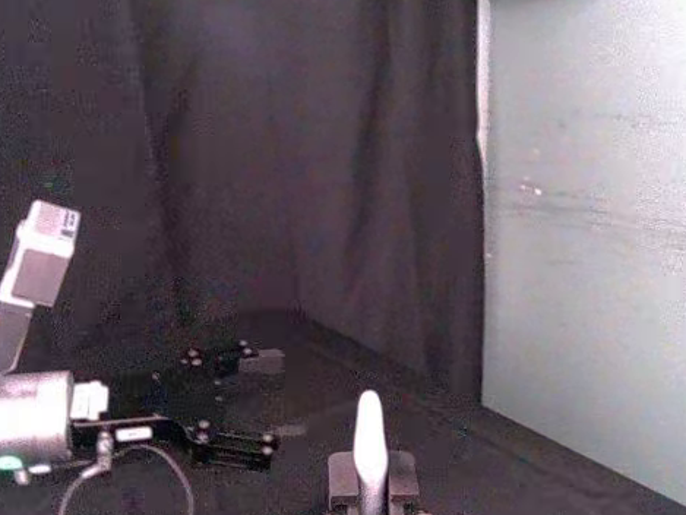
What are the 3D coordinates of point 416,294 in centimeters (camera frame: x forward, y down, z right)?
(97.2, 6.3, 12.2)

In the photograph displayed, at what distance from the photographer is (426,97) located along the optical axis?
889 mm

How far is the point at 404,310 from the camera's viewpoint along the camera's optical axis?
3.212ft

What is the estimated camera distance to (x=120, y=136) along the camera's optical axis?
76.1cm

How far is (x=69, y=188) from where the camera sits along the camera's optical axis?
74.8 cm

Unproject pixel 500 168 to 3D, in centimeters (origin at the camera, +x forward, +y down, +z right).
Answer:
(90.9, -13.9, 24.7)

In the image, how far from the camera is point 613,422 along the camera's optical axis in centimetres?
82.4

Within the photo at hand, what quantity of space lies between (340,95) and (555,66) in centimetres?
30.7

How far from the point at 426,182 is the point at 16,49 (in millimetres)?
594

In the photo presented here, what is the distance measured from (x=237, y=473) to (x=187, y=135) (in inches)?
18.97

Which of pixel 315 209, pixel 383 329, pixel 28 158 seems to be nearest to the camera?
pixel 28 158

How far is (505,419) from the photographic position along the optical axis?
0.58 m

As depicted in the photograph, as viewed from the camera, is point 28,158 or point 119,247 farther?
point 119,247

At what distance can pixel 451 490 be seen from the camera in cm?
47.9

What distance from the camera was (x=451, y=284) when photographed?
948mm

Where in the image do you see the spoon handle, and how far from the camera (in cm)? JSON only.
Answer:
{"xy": [369, 452], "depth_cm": 14.6}

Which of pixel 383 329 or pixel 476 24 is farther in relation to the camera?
pixel 383 329

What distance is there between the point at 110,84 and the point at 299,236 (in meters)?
0.35
